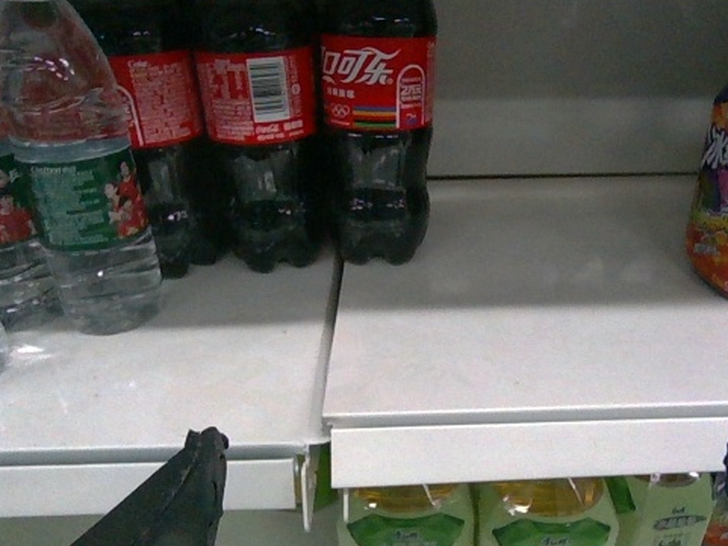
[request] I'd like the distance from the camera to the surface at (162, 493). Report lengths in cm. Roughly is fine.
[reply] ~8 cm
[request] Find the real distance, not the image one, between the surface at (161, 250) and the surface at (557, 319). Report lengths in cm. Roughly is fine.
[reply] ~28 cm
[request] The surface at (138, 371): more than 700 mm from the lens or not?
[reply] Nope
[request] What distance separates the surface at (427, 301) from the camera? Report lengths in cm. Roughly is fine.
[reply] ~40 cm
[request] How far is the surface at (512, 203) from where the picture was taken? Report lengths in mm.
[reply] ~543 mm
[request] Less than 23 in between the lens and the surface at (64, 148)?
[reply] Yep
